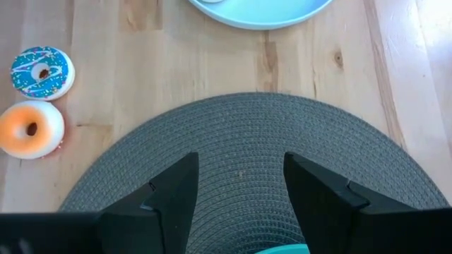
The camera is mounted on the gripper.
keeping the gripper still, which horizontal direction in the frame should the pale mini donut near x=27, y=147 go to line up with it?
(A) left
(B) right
B

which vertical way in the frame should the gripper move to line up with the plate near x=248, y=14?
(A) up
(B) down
A

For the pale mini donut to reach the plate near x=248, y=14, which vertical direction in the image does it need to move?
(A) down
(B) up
B

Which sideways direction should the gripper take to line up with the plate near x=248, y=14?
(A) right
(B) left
A

